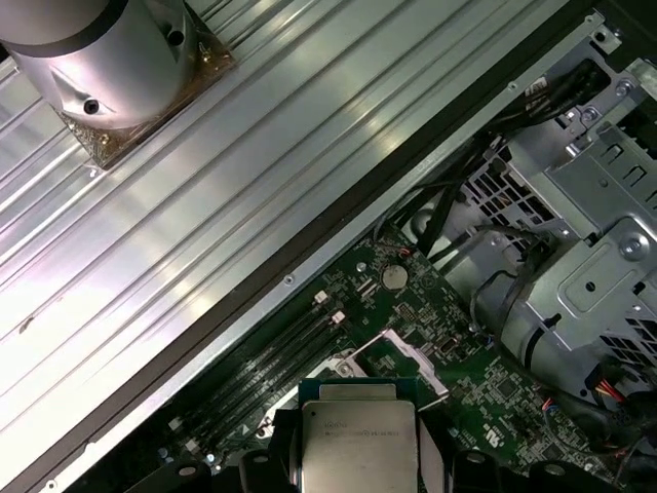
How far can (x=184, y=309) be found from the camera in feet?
1.185

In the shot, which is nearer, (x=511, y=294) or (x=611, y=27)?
(x=611, y=27)

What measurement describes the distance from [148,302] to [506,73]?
327 millimetres

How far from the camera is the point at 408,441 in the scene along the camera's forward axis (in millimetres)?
140

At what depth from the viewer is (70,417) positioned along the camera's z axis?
35.6 cm

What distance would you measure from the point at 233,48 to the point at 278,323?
261 millimetres

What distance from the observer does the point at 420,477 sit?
0.140m

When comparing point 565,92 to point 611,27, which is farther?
point 565,92

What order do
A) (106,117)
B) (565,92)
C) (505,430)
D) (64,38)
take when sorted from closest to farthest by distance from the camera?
(565,92), (64,38), (505,430), (106,117)

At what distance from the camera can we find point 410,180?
18.6 cm

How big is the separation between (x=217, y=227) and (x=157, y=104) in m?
0.121

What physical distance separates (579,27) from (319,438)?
218mm

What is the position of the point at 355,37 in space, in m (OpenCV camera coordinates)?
(0.026, -0.203, 0.382)

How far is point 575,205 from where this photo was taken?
0.821ft

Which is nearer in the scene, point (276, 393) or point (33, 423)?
point (276, 393)

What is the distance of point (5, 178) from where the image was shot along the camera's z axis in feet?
1.246

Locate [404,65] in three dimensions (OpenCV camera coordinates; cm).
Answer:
(7.1, -17.5, 37.8)

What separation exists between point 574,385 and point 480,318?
0.094 m

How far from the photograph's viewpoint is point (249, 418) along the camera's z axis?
319 millimetres

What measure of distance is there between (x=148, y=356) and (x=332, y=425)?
0.272 metres

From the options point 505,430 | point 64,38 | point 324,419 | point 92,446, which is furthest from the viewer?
point 505,430

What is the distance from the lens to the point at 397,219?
0.350 meters

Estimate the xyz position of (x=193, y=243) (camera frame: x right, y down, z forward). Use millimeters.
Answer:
(-122, -7, 366)
